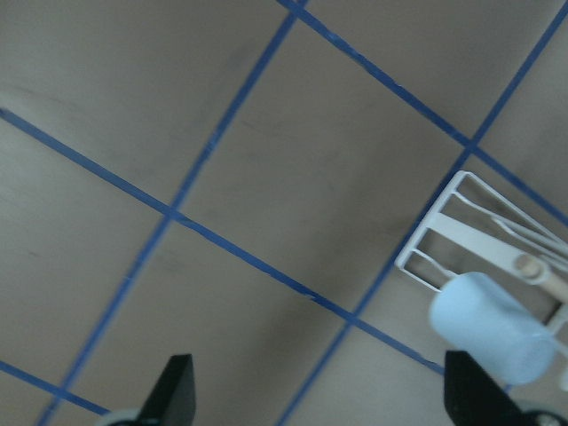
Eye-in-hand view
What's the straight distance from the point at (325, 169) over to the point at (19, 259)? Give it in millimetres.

I'd say 330 millimetres.

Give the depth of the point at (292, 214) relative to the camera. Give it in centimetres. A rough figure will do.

Looks like 45 centimetres.

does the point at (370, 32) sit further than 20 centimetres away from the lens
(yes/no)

yes

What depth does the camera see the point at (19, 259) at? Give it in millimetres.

It's about 422 millimetres away.

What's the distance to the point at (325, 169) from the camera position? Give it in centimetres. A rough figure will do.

About 44 centimetres.

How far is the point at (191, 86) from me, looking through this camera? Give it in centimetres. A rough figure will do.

41 centimetres.

